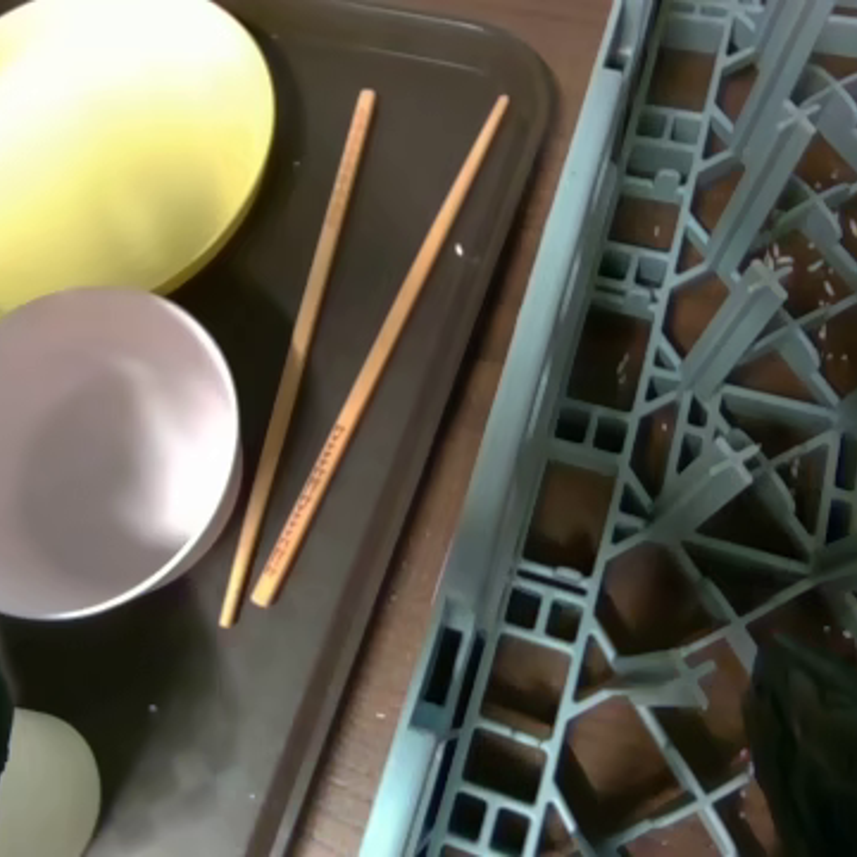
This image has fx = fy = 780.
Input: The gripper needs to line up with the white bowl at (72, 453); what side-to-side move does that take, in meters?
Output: Estimate: 0.119 meters left.
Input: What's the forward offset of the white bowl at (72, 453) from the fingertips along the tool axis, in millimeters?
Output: That'd be 209 millimeters.
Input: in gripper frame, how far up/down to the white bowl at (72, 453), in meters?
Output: Move the gripper 0.070 meters down.
